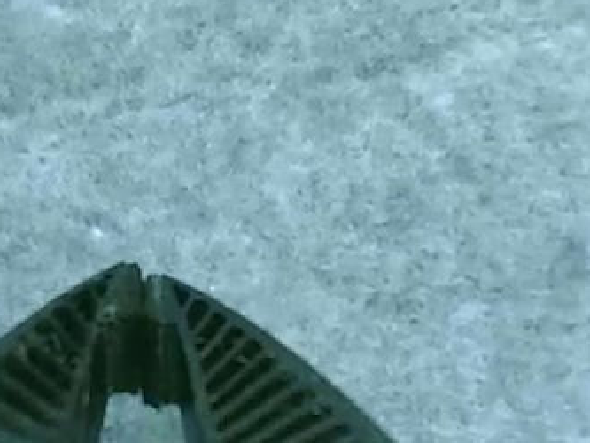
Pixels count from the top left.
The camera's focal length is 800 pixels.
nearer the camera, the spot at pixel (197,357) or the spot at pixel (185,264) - the spot at pixel (197,357)
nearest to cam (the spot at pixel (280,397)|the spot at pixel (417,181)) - the spot at pixel (280,397)
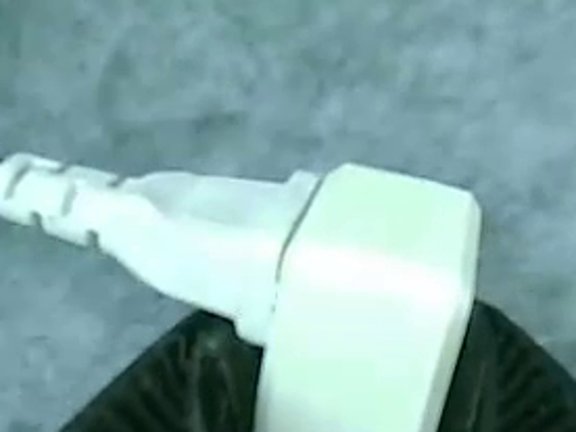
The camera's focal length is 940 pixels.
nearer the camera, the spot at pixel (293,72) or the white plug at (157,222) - the white plug at (157,222)
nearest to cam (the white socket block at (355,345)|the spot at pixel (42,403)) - the white socket block at (355,345)
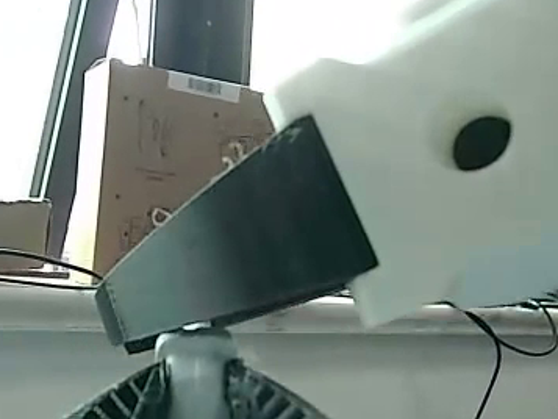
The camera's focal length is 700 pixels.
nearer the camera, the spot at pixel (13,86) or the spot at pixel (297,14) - the spot at pixel (13,86)
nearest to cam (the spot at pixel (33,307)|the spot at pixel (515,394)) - the spot at pixel (33,307)
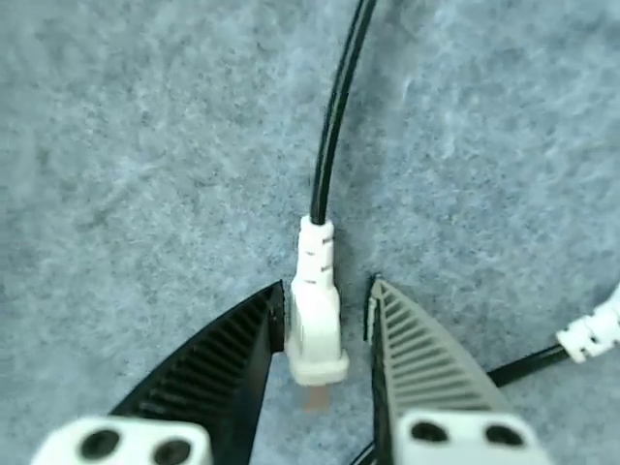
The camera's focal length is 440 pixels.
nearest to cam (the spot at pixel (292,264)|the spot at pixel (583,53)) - the spot at pixel (583,53)
